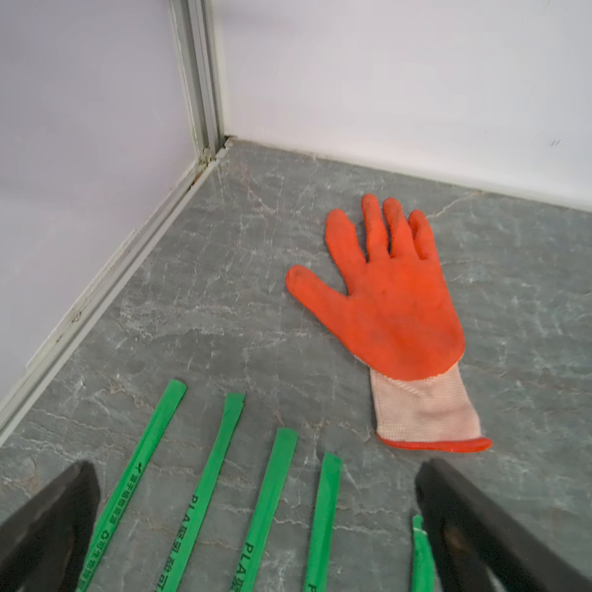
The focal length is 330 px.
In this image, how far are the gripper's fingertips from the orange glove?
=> 20.9 cm.
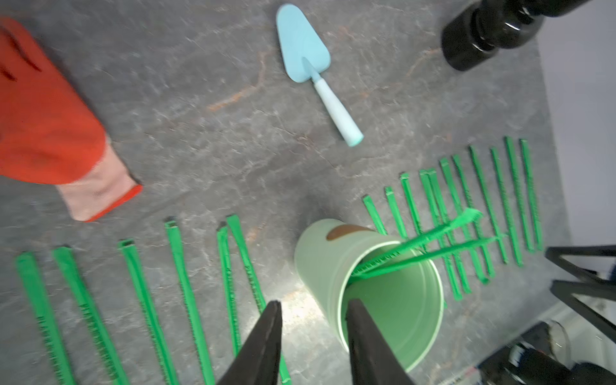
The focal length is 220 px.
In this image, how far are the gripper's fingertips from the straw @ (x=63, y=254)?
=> 31.1 cm.
